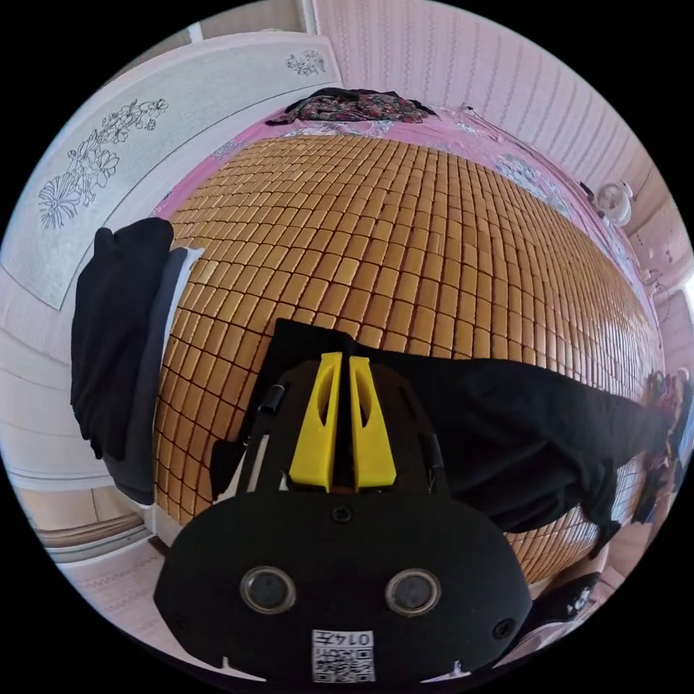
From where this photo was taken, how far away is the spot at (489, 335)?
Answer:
Estimated at 197 millimetres.
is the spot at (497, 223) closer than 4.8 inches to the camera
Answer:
no
